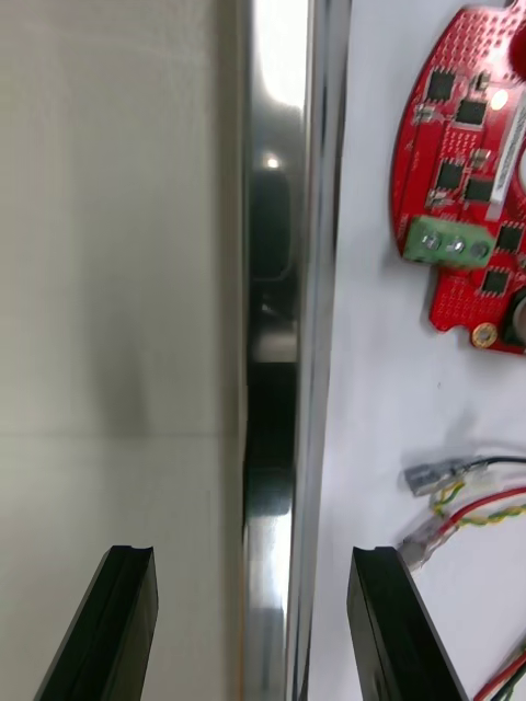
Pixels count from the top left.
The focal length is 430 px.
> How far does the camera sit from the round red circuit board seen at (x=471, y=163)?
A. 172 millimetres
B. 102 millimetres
B.
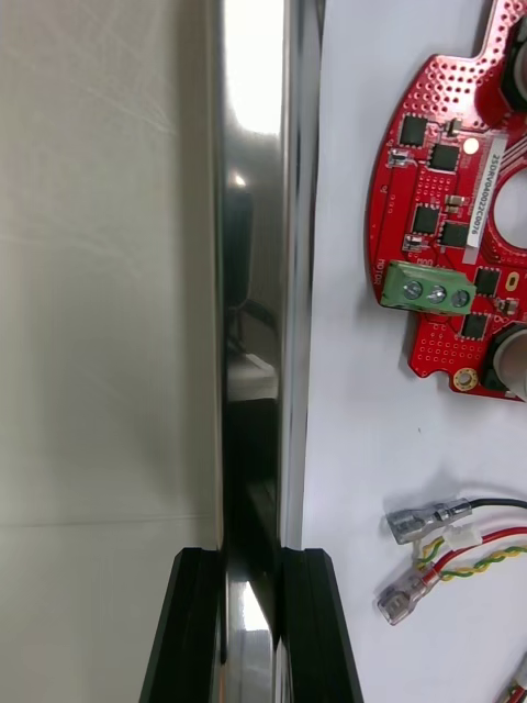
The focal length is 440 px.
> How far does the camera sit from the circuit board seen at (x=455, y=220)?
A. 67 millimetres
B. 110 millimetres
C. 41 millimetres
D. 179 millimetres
B.
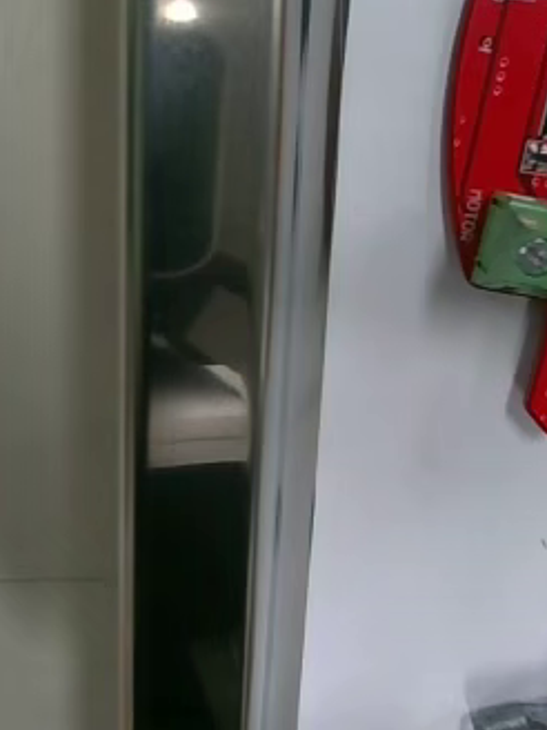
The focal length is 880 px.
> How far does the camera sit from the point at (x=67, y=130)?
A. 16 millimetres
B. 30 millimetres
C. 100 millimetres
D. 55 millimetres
C.
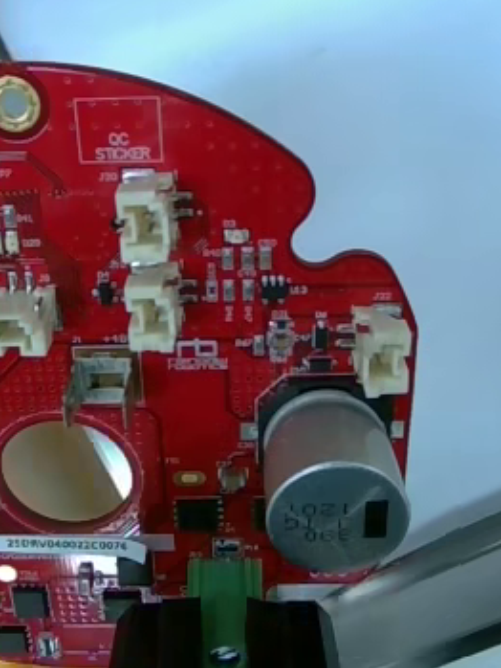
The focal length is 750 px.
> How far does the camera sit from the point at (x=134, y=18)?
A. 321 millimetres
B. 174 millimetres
B.
